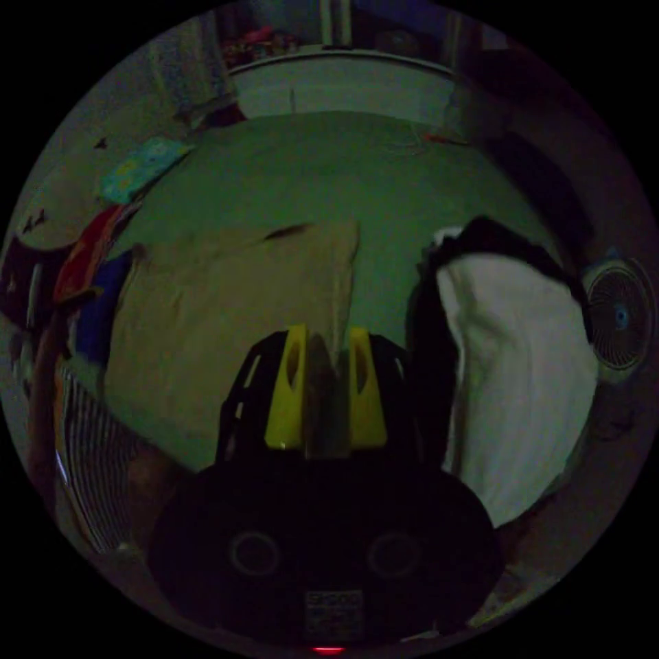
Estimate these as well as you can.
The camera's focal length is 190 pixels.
What distance is point (266,311) from the camera at (centimetres)?
about 33.8 cm
From the camera, how far is point (204,314) (centimetres)?
about 34.4 cm
So how far away from us is point (297,320) in this picture (centimetres)?
about 32.9 cm
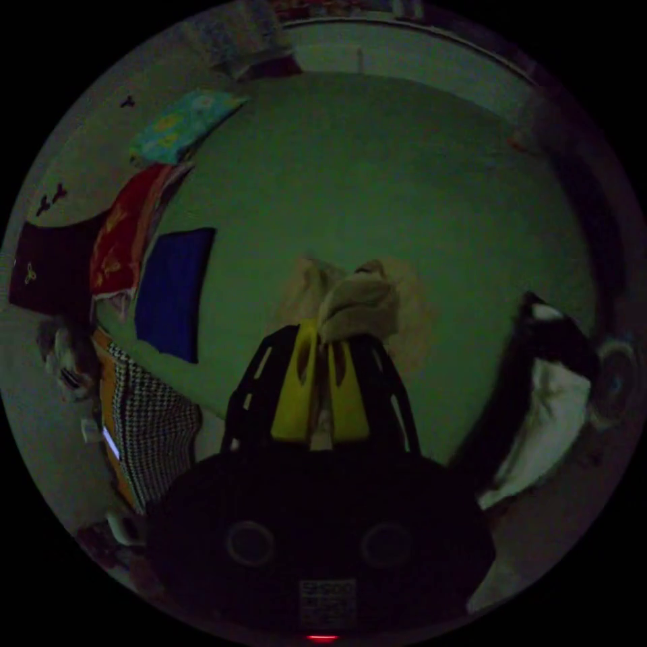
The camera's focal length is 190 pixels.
What distance is point (224,211) from the camera at (centimetres)?
about 46.6 cm
From the camera, how far is point (259,333) (centimetres)?
about 43.9 cm
So how far away from us is point (467,197) in this picture (centimetres)?
about 35.0 cm
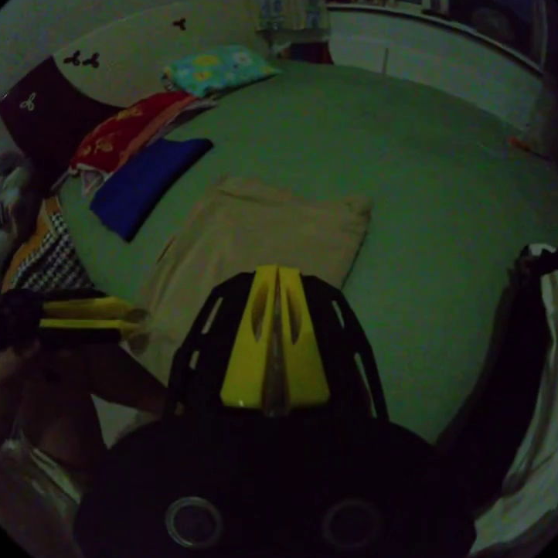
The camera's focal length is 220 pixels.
What distance is point (235,176) from the camera at (centimetres)?
about 50.1 cm
From the camera, how far is point (454,220) (centimetres)?
about 33.9 cm
So how far away from us is point (117,199) in this picture (centimetres)?
about 52.2 cm
